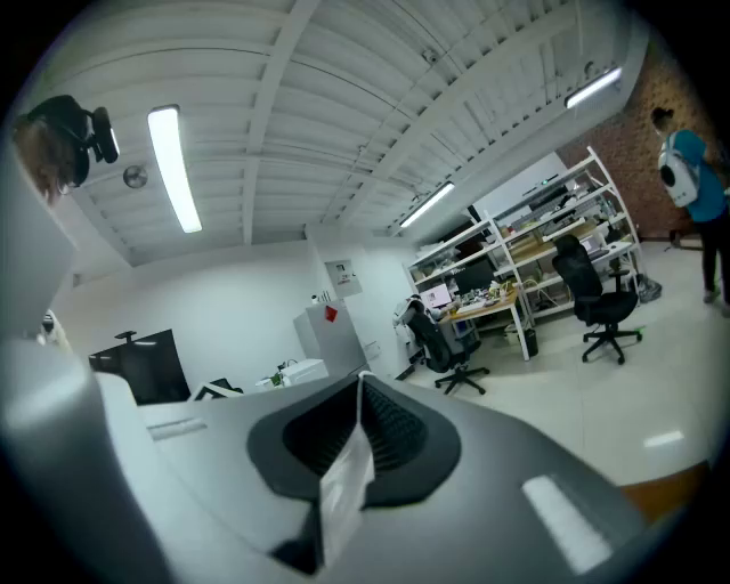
Q1. Does point x=441, y=389 fall at a range of less than 100 centimetres from the camera? (Y/N)
A1. N

